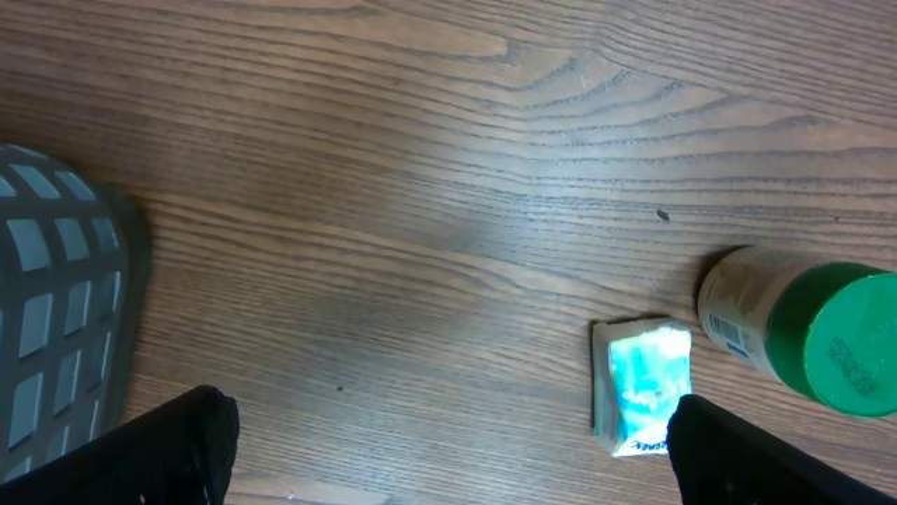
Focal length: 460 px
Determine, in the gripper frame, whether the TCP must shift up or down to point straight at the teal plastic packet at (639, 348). down
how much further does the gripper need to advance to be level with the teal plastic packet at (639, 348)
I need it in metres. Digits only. 0.131
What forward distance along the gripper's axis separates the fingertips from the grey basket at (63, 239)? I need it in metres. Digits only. 0.091
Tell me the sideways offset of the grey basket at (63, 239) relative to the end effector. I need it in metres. left: 0.152
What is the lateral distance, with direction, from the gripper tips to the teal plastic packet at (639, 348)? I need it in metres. right: 0.104
